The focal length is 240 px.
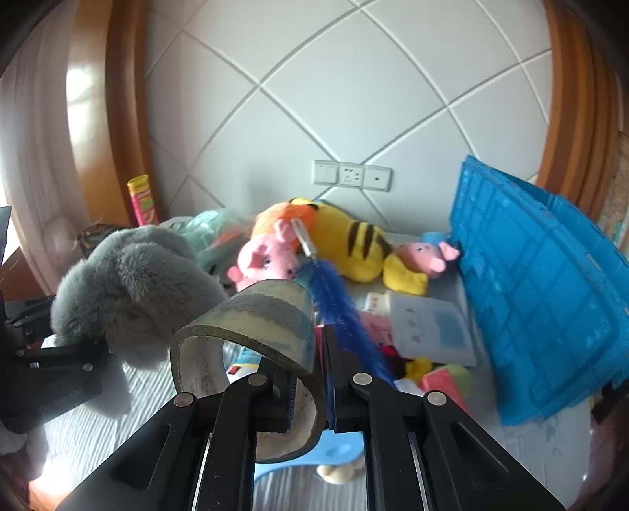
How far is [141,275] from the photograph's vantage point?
11.7 cm

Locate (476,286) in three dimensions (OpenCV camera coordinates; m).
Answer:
(0.343, 0.036, 0.411)

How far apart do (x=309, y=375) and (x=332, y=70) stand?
793 mm

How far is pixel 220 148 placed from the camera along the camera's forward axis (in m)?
0.740

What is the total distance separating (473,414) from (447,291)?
1.028 ft

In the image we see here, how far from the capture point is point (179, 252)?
0.142m

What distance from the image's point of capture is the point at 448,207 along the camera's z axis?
776 millimetres

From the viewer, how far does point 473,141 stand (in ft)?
1.987

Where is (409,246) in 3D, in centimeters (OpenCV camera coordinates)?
(24.3, -5.5, 55.7)

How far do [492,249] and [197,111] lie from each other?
3.090ft

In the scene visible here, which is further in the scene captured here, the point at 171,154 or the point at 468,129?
the point at 171,154

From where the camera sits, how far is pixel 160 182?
830mm

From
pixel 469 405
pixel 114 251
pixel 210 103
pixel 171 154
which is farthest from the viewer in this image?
pixel 171 154

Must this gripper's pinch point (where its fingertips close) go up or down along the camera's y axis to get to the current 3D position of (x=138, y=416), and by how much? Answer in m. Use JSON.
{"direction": "down", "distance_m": 0.210}

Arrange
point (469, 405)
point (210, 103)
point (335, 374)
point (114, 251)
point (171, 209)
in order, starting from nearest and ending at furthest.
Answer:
point (335, 374), point (114, 251), point (469, 405), point (210, 103), point (171, 209)

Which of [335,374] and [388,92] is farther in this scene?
[388,92]

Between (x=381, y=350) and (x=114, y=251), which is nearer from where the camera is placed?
(x=114, y=251)

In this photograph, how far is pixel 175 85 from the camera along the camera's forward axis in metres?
0.578

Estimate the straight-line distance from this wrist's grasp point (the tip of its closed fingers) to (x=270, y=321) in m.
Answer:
0.039

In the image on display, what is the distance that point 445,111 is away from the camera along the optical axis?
568 mm

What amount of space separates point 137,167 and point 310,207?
2.339 ft

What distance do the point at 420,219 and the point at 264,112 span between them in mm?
668

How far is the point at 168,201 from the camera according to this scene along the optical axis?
0.886 meters

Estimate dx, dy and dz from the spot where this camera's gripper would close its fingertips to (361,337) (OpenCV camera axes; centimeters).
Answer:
(7.3, 6.0, 19.8)

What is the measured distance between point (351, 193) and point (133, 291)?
0.781 m

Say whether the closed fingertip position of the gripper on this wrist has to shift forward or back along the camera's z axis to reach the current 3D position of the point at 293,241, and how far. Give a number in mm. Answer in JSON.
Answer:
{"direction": "forward", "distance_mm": 304}

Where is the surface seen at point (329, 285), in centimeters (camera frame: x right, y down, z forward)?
(3.1, 2.6, 37.8)
